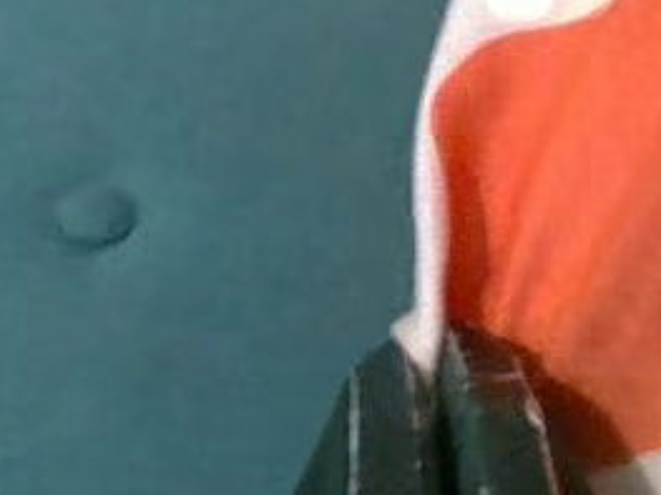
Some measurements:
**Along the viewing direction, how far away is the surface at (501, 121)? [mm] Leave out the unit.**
102

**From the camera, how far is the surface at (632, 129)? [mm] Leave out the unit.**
85

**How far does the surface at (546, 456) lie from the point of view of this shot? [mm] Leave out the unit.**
80

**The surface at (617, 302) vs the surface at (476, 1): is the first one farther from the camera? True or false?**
False.

